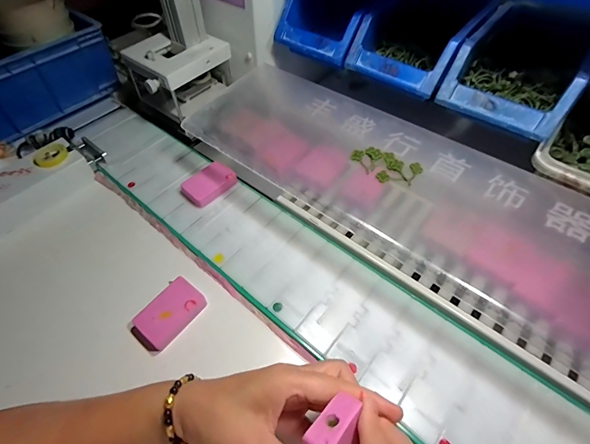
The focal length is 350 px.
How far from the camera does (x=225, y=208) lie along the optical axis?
1.533ft

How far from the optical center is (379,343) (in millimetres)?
364

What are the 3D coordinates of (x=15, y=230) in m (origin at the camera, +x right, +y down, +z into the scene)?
(-0.375, 0.011, 0.448)

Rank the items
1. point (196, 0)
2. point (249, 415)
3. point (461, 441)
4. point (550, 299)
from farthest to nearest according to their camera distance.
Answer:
point (196, 0)
point (550, 299)
point (461, 441)
point (249, 415)

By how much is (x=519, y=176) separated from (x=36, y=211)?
60.1 centimetres

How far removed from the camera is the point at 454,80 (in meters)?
0.389

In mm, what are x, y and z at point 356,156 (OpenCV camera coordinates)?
(68, -75, 387)

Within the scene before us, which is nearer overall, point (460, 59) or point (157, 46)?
point (460, 59)

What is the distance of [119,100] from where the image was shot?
648 millimetres

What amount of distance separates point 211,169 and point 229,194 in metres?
0.043

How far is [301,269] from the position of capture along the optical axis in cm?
41.4

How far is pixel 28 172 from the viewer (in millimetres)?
453

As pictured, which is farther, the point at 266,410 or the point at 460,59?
the point at 460,59

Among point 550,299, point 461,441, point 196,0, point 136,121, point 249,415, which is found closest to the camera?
point 249,415

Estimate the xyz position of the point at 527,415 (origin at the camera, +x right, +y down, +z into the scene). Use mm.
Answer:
(205, 170, 330)

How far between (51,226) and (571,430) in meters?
0.613

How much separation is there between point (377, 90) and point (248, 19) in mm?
275

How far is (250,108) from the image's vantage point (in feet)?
1.745

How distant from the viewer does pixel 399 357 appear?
14.06 inches

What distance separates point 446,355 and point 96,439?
1.023 feet

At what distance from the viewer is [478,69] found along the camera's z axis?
0.405 meters

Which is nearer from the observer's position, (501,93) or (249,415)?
(249,415)

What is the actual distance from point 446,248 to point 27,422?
44.0cm
